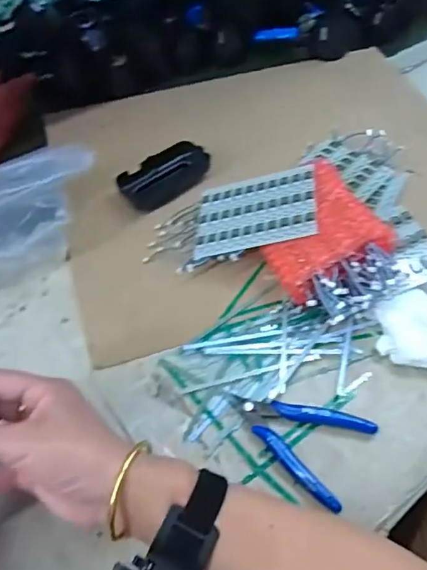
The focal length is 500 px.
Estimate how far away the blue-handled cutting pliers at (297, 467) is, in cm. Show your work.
Edge pixels: (230, 394), (339, 513)
Actual size across the line of sight ~ 13.2 cm
Apparent size = sqrt((339 - 230)**2 + (513 - 394)**2) = 161 px
Depth = focal length * actual size / apparent size = 500 * 13.2 / 161 = 41.0 cm
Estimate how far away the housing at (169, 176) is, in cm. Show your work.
Edge pixels: (125, 199), (206, 151)
Actual size across the line of sight ~ 11.0 cm
Apparent size = sqrt((206 - 125)**2 + (199 - 151)**2) = 94 px
Depth = focal length * actual size / apparent size = 500 * 11.0 / 94 = 58.5 cm
